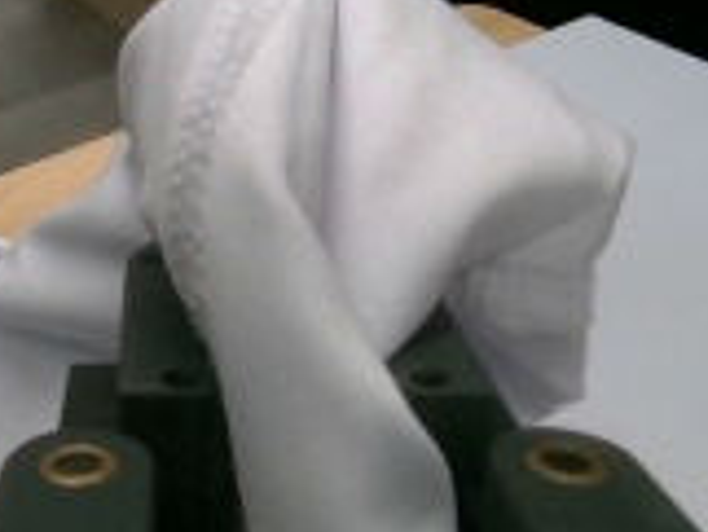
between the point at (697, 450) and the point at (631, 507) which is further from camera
the point at (697, 450)
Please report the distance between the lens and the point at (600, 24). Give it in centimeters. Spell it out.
seventy centimetres
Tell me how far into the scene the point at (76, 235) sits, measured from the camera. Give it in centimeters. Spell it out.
fourteen centimetres
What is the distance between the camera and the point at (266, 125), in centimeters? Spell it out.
nine centimetres
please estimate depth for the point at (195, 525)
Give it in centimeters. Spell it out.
eight centimetres
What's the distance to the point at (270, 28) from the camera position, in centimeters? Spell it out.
ten centimetres
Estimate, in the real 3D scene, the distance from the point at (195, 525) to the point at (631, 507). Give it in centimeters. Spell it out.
four centimetres
